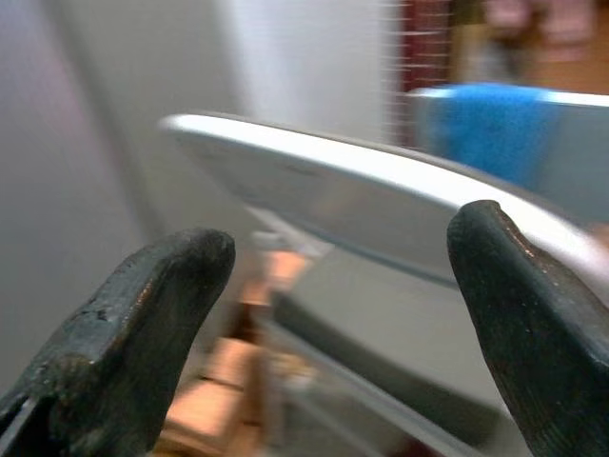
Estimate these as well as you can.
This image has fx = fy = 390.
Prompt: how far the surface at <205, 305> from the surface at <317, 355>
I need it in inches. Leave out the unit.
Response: 18.3

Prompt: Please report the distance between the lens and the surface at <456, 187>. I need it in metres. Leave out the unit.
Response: 0.195

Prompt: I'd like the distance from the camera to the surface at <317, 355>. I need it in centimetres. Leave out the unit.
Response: 52.4

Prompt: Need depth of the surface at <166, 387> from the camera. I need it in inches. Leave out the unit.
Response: 2.9

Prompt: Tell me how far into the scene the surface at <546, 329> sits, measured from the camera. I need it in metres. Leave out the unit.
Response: 0.063

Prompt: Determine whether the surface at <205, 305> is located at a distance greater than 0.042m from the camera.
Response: yes

